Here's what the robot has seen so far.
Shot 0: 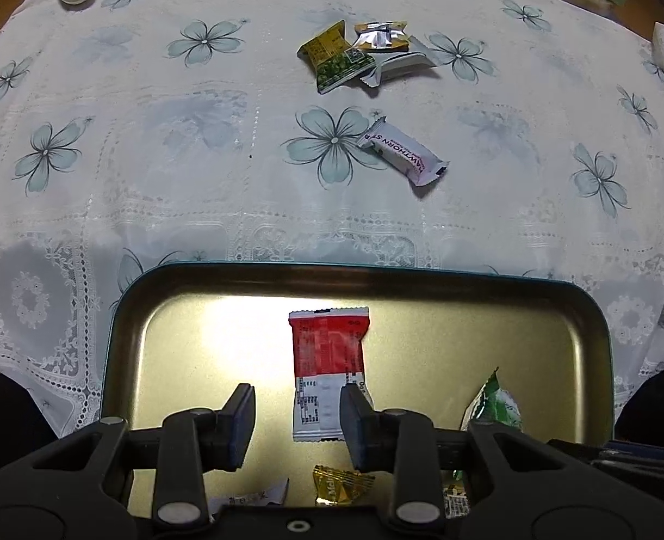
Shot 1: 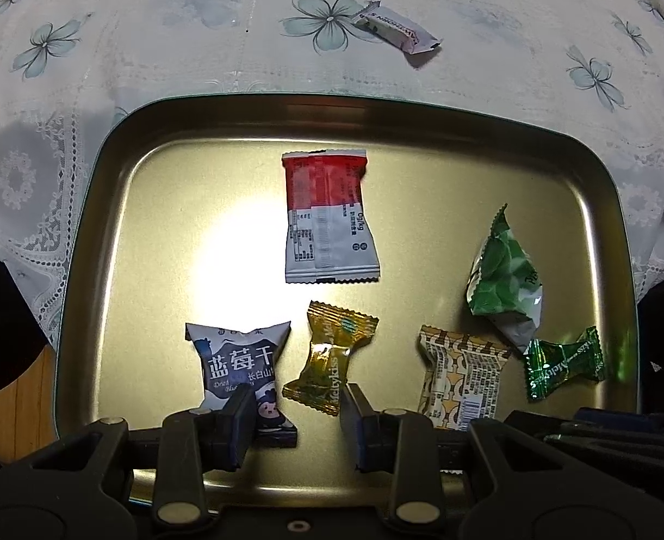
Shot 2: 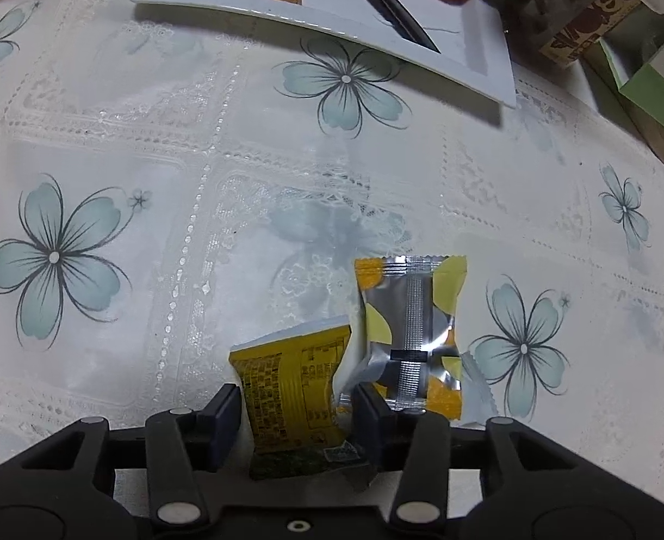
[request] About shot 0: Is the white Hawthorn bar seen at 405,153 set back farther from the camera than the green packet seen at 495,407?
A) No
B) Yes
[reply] B) Yes
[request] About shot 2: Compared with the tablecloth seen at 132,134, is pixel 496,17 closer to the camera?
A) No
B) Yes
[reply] A) No
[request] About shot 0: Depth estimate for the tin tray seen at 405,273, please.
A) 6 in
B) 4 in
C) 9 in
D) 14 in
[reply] C) 9 in
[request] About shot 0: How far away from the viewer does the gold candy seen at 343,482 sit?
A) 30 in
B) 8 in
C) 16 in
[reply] B) 8 in
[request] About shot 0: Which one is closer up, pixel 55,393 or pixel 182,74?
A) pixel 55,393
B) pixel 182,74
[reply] A) pixel 55,393
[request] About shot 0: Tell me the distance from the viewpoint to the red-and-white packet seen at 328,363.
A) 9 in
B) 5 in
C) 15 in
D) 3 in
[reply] A) 9 in
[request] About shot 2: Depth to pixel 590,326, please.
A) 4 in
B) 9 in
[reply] B) 9 in
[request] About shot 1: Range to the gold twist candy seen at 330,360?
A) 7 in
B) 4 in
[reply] A) 7 in
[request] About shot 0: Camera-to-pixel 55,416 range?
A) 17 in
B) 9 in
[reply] B) 9 in
